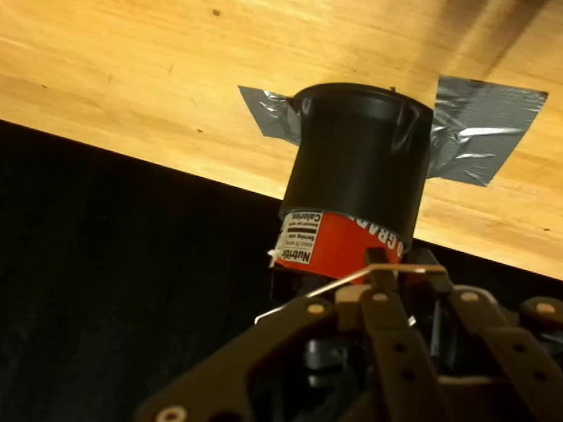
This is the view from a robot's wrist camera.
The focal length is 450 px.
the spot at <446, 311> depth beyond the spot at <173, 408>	3.7cm
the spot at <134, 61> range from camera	29.9cm
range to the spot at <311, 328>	11.1cm
